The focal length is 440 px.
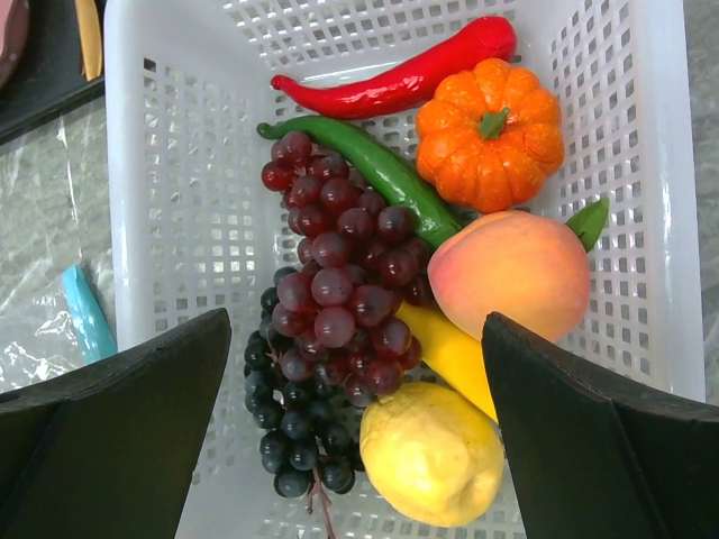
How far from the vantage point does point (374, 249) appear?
24.6cm

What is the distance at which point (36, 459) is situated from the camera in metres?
0.065

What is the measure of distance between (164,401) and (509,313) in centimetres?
15.6

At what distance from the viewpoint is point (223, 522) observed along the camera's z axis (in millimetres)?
258

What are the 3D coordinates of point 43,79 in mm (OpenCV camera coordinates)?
(-285, -165, 383)

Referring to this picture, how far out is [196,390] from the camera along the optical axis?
0.122 meters

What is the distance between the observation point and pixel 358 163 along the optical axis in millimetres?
270

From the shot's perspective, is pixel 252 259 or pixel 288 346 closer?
pixel 288 346

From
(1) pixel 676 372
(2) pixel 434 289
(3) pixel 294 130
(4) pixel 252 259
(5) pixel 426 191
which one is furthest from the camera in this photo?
(4) pixel 252 259

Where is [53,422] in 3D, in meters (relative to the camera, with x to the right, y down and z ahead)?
(-0.049, 0.024, 0.068)

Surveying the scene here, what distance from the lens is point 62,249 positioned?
382 mm

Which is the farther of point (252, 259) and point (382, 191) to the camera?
point (252, 259)

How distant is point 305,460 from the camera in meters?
0.260

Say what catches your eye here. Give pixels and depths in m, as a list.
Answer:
- lemon (433, 455): 0.217 m
- white basket (170, 168): 0.253 m
- banana (455, 354): 0.245 m
- red chili (404, 73): 0.260 m
- orange pumpkin (489, 118): 0.218 m

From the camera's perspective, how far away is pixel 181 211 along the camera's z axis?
25.9 cm

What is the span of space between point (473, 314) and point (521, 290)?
0.027 meters

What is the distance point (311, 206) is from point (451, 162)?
3.36 inches

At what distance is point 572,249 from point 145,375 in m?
0.184
